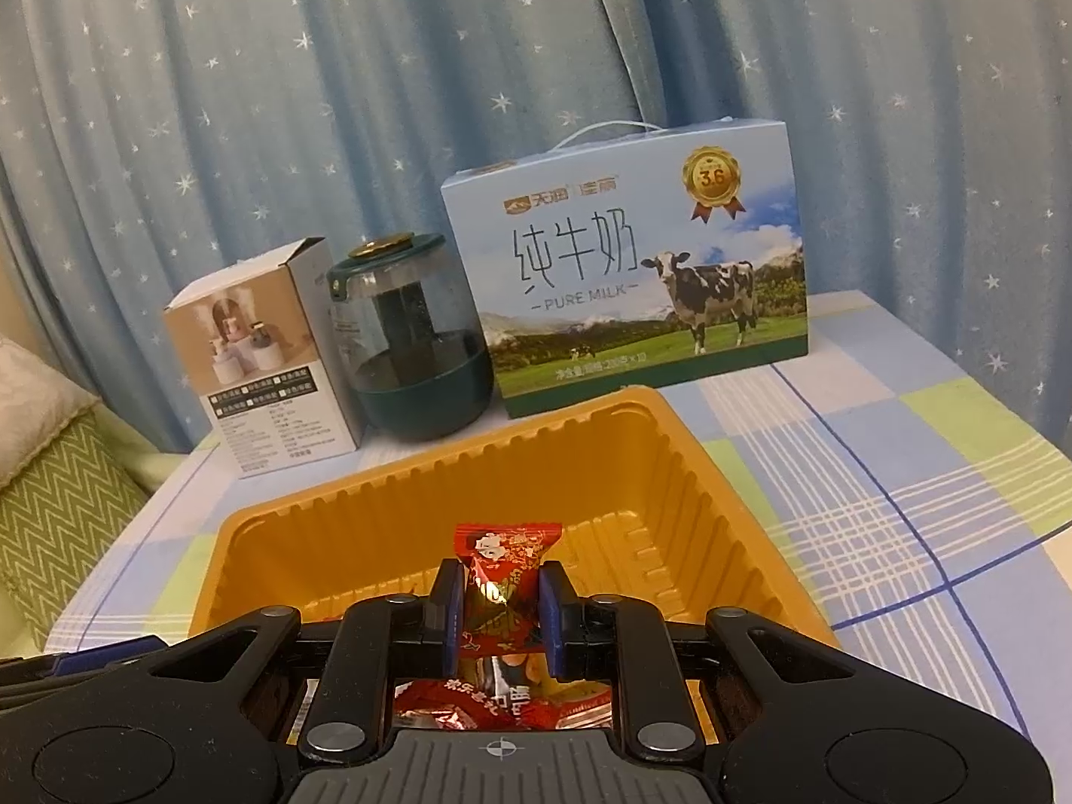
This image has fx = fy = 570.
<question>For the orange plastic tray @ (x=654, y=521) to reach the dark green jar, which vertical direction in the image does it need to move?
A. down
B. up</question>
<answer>B</answer>
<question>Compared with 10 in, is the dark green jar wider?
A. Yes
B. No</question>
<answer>B</answer>
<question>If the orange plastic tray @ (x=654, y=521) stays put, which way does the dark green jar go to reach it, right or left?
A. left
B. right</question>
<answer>B</answer>
